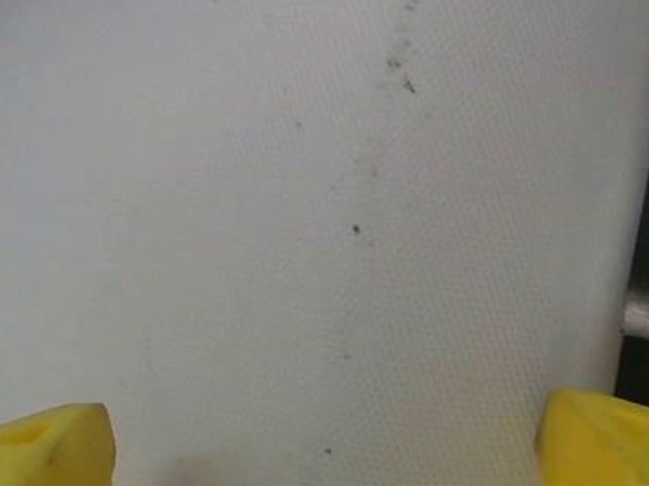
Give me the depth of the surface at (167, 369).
Approx. 116 mm.

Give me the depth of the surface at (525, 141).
Approx. 107 mm.

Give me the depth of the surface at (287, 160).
Approx. 115 mm.

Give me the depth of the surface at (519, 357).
Approx. 102 mm.

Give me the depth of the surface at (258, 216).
Approx. 115 mm.

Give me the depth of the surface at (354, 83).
Approx. 112 mm.

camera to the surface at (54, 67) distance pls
Approx. 135 mm.

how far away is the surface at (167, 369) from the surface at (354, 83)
Approx. 61 mm.

